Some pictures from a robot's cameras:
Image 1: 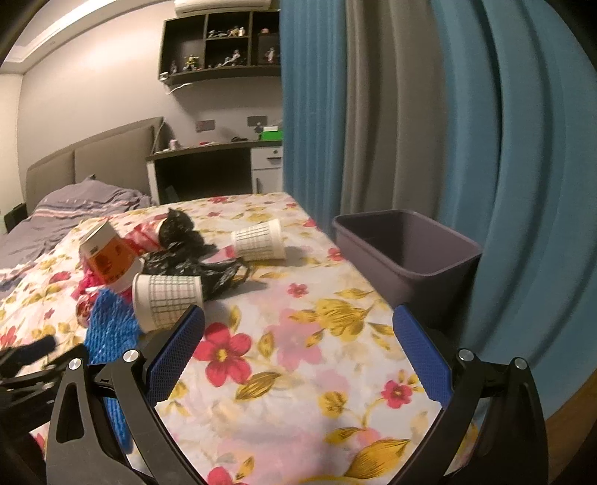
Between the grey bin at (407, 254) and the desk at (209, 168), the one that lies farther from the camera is the desk.
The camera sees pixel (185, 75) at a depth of one hundred twenty-eight centimetres.
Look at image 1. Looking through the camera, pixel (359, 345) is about twenty-two centimetres away.
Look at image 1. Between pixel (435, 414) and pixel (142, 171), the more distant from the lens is pixel (142, 171).
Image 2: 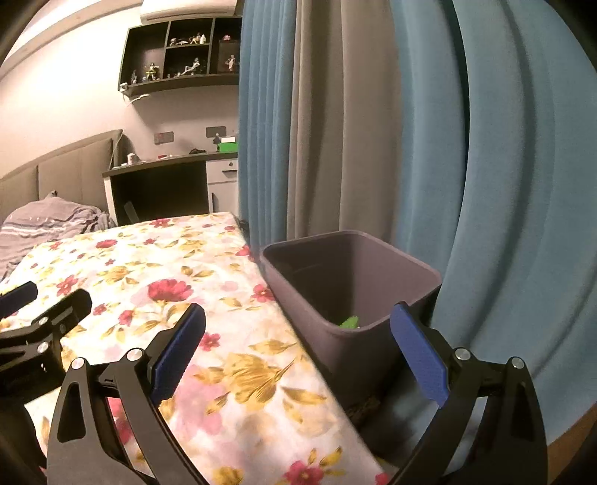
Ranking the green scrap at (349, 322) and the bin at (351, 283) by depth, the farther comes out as the bin.
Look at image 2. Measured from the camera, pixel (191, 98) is one hundred fifty-three centimetres away.
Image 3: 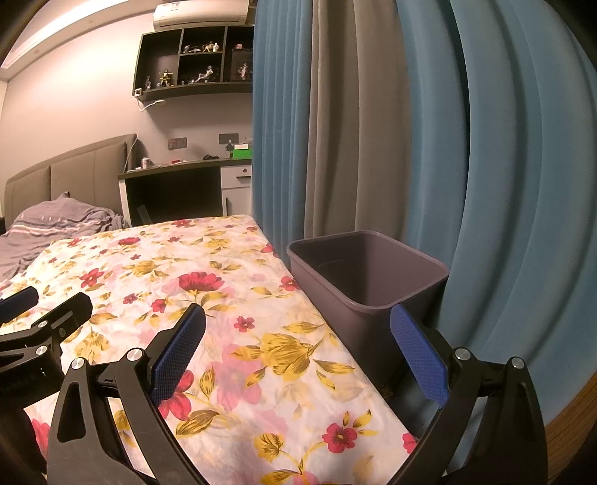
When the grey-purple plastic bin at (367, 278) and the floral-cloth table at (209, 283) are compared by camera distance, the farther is the grey-purple plastic bin.
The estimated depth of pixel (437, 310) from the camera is thirty-three centimetres.
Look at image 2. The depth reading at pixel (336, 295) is fifty-one centimetres.
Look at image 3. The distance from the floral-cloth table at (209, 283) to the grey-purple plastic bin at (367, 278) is thirty-seven centimetres.
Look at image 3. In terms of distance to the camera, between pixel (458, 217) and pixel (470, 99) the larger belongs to pixel (458, 217).
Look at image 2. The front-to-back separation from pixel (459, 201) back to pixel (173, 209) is one hundred twenty-five centimetres.
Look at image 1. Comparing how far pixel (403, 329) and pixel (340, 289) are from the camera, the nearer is pixel (403, 329).
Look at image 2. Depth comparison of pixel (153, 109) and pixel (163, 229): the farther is pixel (153, 109).
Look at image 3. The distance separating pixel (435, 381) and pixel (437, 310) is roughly thirty-four centimetres.
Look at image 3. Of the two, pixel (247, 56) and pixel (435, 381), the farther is pixel (247, 56).
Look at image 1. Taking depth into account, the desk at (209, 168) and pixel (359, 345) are one hundred sixty-nine centimetres apart.
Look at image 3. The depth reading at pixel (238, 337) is twenty-six centimetres.
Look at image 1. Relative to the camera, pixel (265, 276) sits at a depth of thirty-four centimetres.
